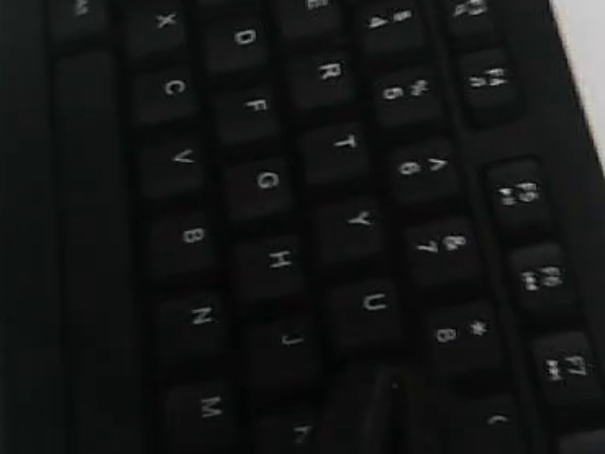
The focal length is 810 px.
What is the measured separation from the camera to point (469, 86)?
0.594ft

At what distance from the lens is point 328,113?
18.8cm

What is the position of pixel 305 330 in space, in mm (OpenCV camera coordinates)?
(1, 22, 172)

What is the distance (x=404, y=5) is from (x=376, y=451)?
131mm

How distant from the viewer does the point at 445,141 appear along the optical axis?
0.584ft

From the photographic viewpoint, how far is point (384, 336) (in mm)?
167

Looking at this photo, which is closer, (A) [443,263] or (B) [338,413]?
(B) [338,413]

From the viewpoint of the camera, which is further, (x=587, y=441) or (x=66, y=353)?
(x=66, y=353)

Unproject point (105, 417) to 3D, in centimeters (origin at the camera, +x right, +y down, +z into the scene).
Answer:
(-4.1, 4.0, 17.6)

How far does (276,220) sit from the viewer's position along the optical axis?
182 millimetres

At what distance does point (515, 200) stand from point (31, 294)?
111mm

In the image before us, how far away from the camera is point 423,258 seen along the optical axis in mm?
170

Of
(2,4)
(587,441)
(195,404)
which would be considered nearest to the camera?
(587,441)

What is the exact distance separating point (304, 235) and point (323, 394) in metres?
0.04

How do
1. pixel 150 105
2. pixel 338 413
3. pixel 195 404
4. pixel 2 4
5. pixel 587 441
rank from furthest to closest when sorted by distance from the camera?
pixel 2 4 → pixel 150 105 → pixel 195 404 → pixel 587 441 → pixel 338 413

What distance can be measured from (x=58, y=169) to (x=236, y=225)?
4.8 cm

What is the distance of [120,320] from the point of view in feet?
0.60

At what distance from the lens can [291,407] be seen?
16.7 centimetres

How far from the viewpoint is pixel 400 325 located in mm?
167

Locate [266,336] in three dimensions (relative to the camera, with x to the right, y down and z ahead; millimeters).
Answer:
(-8, 23, 173)

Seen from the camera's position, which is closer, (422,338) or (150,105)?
(422,338)
